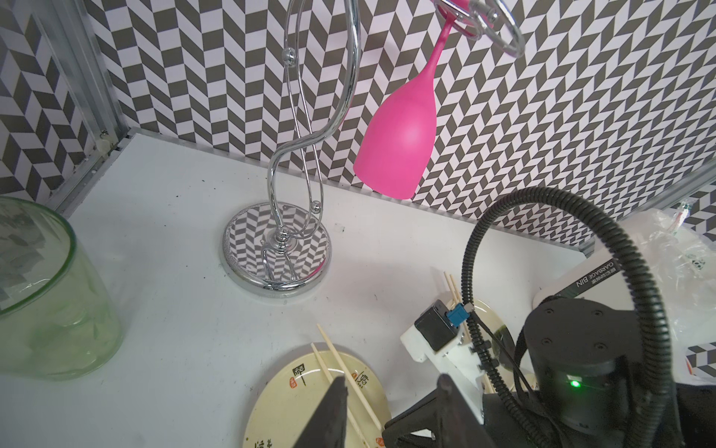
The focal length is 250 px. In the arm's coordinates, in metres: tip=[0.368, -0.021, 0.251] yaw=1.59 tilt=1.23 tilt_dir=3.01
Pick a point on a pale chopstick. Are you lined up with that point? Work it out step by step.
Pale chopstick: pixel (319, 358)
Going straight down, the gripper lands at: (289, 446)
Error right in the image: about 0.014 m
Error up in the image: about 0.078 m
Image right, in the arm's axes = (cos(yaw), sin(yaw)) = (cos(1.59), sin(1.59)) = (-0.019, 1.000)
Image up, in the arm's axes = (-sin(yaw), cos(yaw)) = (-1.000, -0.019)
Move = error right * image right + error up * image up = 0.014 * (-0.019, 1.000) + 0.078 * (-1.000, -0.019) = (-0.078, 0.013) m
Goal = tip + move = (0.368, -0.021) + (-0.078, 0.013) = (0.290, -0.008) m
Length of the move = sqrt((-0.078)^2 + 0.013^2) = 0.079 m
Lined up (within 0.02 m)? 0.079 >= 0.02, so no
